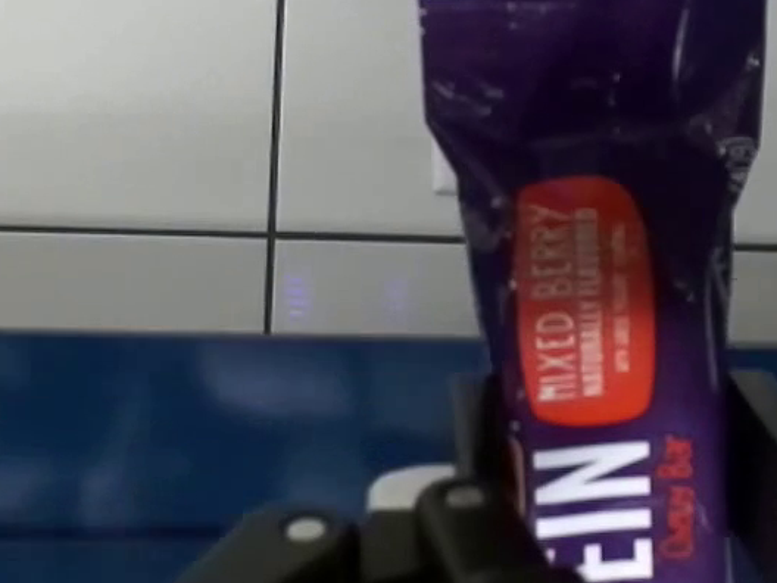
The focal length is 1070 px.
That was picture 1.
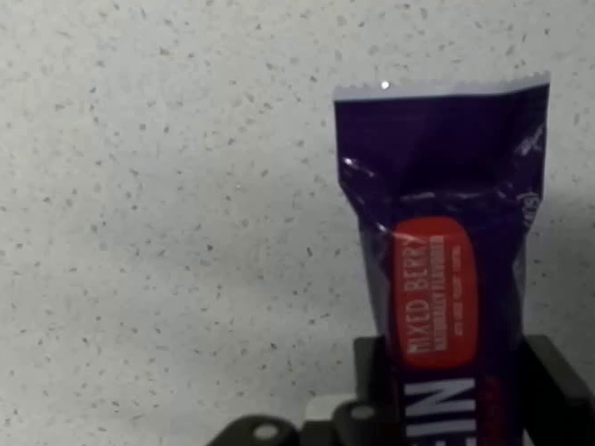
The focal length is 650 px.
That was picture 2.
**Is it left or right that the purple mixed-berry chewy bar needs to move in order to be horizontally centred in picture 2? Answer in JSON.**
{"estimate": "left"}

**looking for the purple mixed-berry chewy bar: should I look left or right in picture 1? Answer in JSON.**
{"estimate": "right"}

